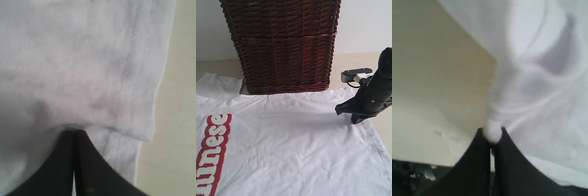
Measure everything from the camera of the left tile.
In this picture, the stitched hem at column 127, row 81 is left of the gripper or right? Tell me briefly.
Right, judging by the image.
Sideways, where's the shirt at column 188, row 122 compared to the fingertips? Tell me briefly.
That's 6.8 cm to the right.
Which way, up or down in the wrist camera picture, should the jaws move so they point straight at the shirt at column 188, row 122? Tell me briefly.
Move the hand up.
